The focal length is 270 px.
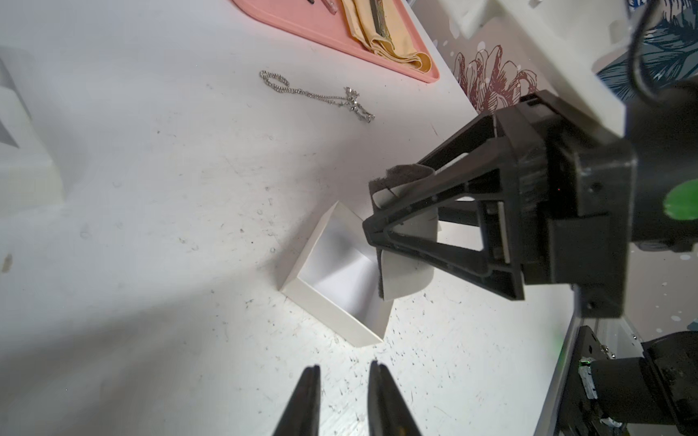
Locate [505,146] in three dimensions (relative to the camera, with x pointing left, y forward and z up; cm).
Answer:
(-6.0, 10.6, 2.6)

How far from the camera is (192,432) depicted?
131 millimetres

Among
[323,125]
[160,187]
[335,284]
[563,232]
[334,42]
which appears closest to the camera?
[563,232]

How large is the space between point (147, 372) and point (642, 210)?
0.220m

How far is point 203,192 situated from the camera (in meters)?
0.184

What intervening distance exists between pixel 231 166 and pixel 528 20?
0.188 m

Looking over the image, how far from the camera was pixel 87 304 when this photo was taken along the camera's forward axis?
0.129 m

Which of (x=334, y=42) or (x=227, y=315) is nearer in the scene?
(x=227, y=315)

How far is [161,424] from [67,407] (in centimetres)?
3.7

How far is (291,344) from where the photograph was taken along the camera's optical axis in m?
0.175

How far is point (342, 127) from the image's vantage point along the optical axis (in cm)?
30.5

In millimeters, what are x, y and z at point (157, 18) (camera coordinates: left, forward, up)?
(159, 225, 155)

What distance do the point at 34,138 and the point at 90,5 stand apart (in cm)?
14.7

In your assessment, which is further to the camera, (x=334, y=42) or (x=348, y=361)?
(x=334, y=42)

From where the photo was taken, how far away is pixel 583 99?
0.098 m

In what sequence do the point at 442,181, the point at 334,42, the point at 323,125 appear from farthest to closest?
the point at 334,42 > the point at 323,125 > the point at 442,181

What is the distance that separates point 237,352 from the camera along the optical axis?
0.511ft

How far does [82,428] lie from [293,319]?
10.4cm

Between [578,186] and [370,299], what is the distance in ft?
0.544

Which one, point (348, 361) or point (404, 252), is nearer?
point (404, 252)

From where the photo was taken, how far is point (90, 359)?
121 millimetres

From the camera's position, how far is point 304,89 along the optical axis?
29.5cm

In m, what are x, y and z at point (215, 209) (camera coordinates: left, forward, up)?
(0.091, 0.184, 0.006)
